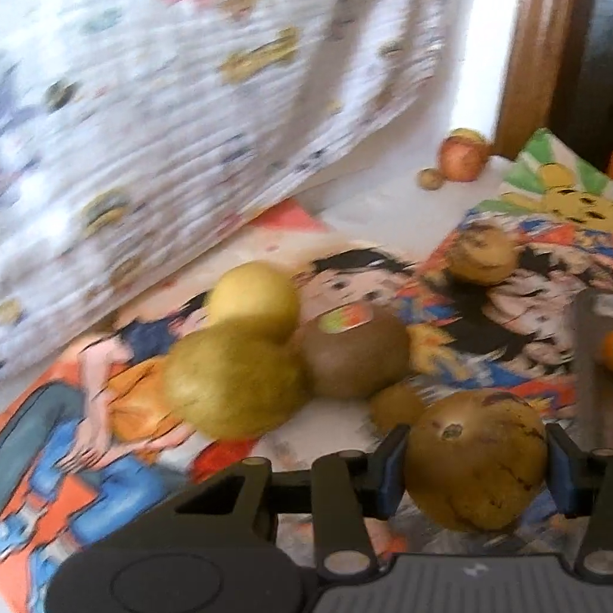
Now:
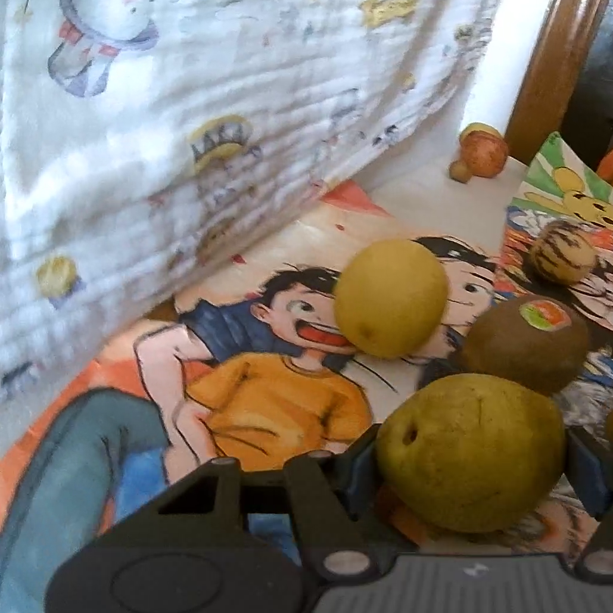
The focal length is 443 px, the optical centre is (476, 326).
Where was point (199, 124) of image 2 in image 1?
[85, 203]
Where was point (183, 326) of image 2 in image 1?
[117, 338]
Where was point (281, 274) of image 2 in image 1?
[202, 294]
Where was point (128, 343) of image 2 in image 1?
[78, 350]
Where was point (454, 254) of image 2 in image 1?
[375, 263]
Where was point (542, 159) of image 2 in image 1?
[528, 157]
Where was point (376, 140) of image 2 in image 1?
[302, 167]
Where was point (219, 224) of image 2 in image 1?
[125, 264]
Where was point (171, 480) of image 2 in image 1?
[77, 439]
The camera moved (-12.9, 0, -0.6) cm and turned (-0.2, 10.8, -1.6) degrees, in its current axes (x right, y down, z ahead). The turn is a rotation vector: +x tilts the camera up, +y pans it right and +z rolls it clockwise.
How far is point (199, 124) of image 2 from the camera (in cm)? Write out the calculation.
In image 1: (85, 203)
Lens distortion: too large to triangulate
Depth by eye ≈ 12.0 cm
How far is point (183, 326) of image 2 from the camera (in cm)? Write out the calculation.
In image 1: (117, 338)
Lens distortion: too large to triangulate
Depth by eye ≈ 17.1 cm
